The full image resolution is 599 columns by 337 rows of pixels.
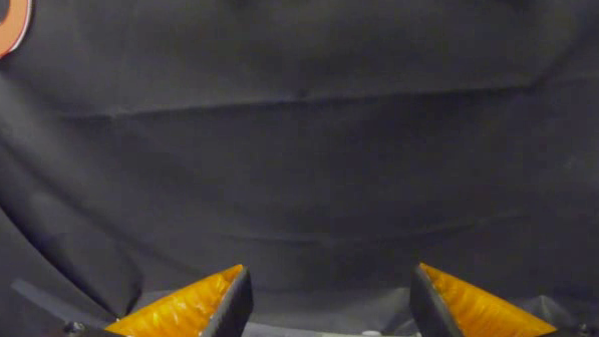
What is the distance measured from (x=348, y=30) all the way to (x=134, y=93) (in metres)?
0.310

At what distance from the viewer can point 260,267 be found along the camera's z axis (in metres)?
0.692

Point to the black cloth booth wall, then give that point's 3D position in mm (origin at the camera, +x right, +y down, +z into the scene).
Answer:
(330, 164), at (43, -6, 451)

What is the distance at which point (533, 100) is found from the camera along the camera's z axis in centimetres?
33.3

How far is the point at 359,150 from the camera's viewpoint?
1.398 feet

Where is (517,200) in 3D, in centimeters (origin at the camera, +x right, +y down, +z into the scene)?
(36.7, 6.9, 45.9)

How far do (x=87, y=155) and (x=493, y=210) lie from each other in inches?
29.31

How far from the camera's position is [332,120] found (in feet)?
1.309

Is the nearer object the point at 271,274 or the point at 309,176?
the point at 309,176

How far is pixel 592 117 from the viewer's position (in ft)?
1.072

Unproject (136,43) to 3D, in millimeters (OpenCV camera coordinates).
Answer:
(-220, -181, 356)

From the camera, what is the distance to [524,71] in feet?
1.011

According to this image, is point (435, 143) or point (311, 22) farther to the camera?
point (435, 143)

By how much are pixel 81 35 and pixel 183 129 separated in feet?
0.779

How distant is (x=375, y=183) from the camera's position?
1.523 ft

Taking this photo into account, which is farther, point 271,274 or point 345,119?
point 271,274

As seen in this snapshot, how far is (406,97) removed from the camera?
36.2 cm

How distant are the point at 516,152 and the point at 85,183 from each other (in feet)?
2.604
